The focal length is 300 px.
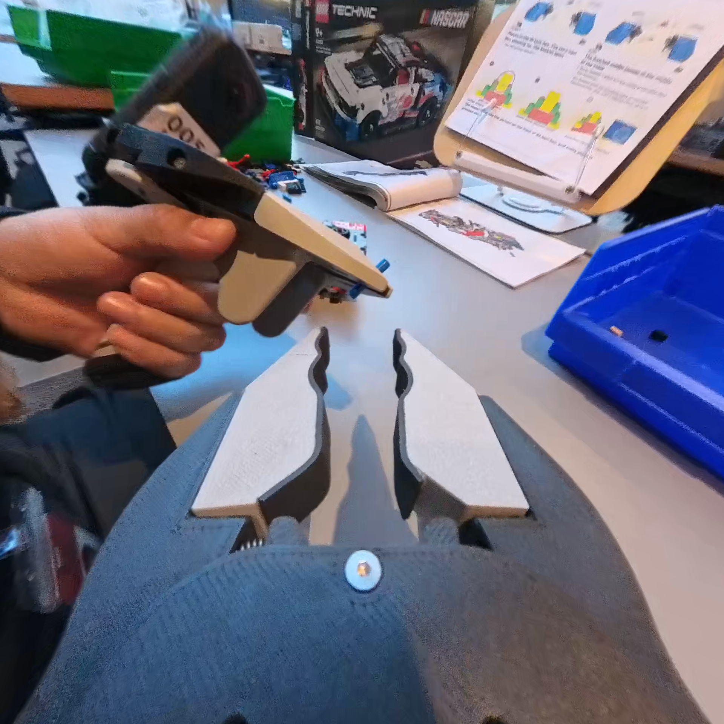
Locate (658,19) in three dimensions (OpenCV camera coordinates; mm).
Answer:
(384, -443, 393)

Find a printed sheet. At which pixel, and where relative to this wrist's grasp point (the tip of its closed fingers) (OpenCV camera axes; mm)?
[587, 90], offset (324, -375, 282)

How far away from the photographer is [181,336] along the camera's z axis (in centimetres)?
16.0

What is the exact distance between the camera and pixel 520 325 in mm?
320

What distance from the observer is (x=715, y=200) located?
1.208m

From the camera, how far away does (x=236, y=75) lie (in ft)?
0.573

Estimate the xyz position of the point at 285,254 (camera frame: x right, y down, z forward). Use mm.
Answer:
(-35, -49, 137)

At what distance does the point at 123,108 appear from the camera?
0.550 ft

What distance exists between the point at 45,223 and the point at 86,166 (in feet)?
0.203

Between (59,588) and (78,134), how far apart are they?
0.874 metres

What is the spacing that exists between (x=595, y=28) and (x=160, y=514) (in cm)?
72.2

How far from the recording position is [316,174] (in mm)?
598

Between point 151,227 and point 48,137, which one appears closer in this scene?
point 151,227

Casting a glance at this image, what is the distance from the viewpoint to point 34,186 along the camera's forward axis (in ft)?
3.113

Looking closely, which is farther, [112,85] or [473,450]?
[112,85]

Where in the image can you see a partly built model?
(344, 235)

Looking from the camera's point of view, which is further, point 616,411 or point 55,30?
point 55,30

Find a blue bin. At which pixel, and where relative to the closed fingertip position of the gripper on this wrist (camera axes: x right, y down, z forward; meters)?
(646, 333), offset (0.309, -0.017, 0.177)

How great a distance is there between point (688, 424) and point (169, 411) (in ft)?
1.149

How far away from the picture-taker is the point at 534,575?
0.053 m
